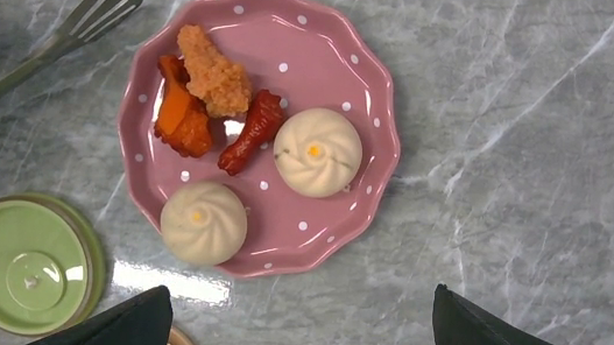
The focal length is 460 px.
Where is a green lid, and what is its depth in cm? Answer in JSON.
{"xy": [25, 263], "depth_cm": 35.3}
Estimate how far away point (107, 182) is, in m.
0.351
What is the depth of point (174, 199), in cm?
30.7
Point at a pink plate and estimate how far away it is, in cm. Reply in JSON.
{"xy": [302, 51], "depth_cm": 31.7}
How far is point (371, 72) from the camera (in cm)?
30.7
